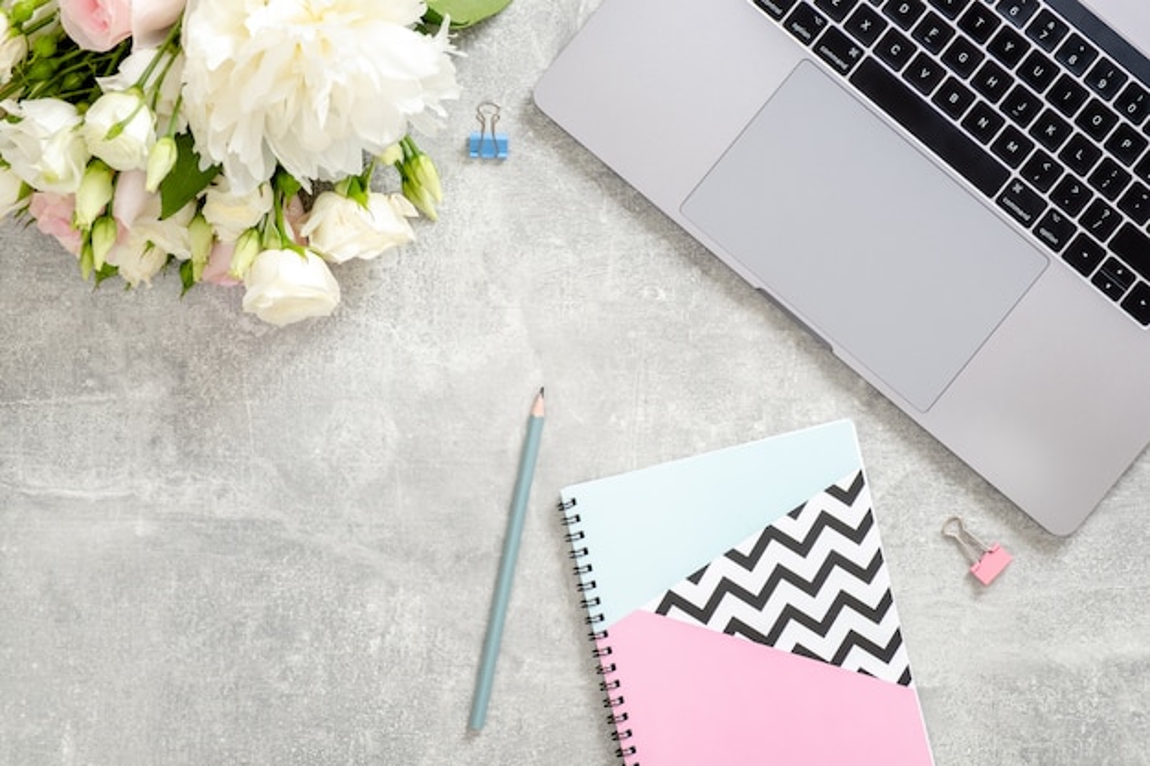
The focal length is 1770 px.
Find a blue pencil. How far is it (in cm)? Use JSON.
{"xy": [507, 564], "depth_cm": 89.8}
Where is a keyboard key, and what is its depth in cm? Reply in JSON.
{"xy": [930, 127], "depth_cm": 86.3}
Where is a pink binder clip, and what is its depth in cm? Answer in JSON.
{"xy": [978, 551], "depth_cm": 90.5}
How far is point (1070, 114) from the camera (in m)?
0.853
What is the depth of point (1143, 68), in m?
0.852
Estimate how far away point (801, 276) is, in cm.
87.3
